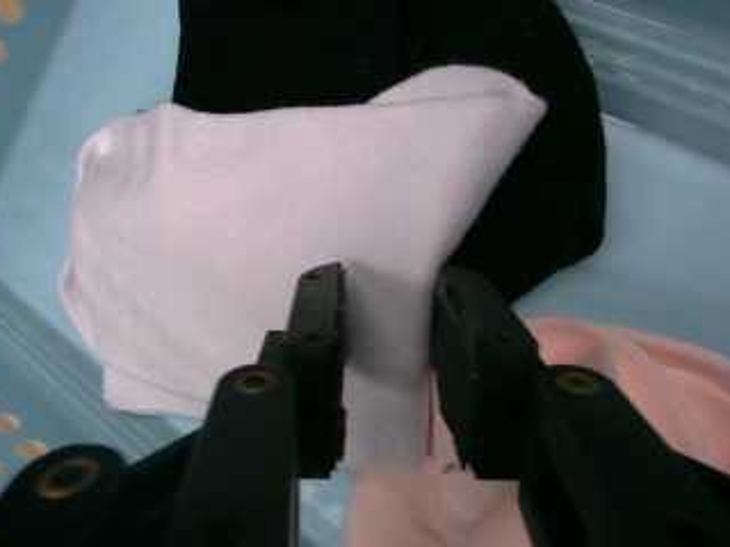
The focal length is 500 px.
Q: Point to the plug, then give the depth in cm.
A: not in frame
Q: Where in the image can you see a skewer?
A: no skewer visible
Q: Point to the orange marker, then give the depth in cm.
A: not in this picture
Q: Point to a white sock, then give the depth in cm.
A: 263,249, 9.8 cm
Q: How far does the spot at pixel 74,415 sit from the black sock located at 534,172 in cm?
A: roughly 17.0 cm
